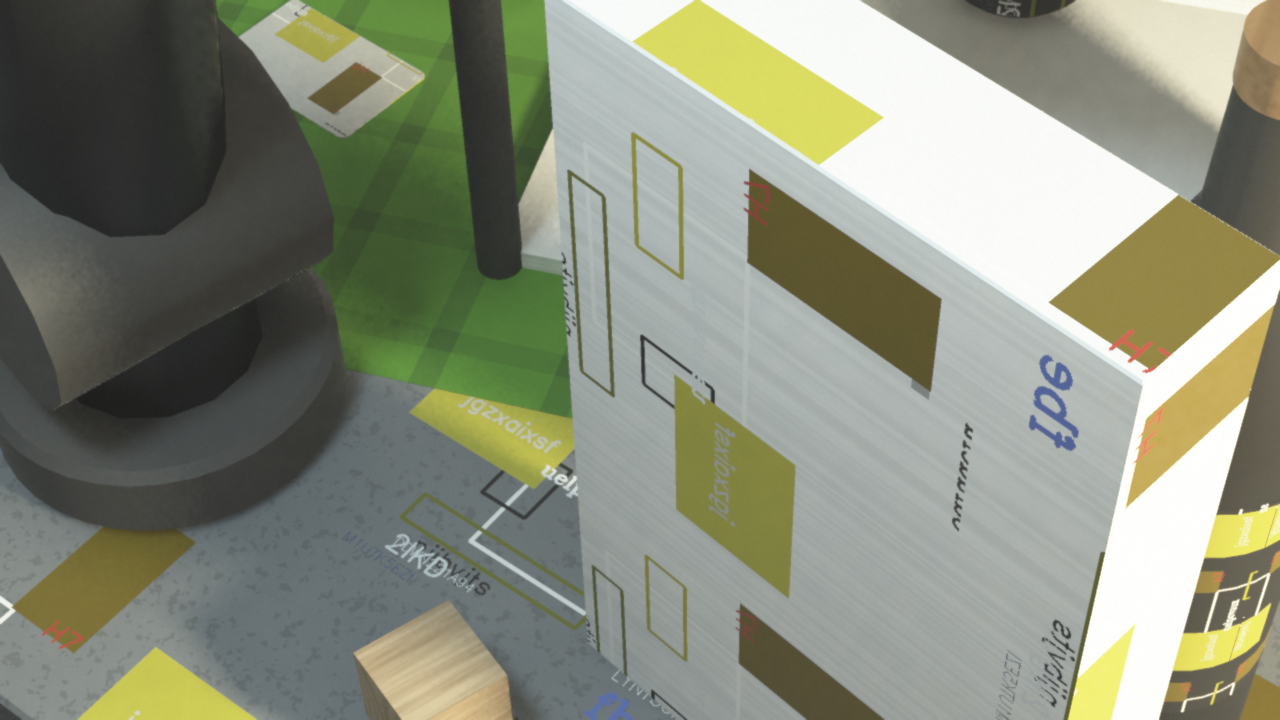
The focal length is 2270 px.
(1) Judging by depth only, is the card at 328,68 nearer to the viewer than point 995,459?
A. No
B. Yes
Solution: A.
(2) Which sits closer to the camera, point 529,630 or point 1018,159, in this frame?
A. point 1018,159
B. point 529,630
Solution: A.
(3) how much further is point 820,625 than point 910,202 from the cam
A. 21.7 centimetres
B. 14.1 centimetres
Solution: B.
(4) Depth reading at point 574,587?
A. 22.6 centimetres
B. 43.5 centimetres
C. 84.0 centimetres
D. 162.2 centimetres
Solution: C.
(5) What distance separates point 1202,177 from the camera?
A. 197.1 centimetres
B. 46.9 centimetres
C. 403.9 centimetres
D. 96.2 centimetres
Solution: D.
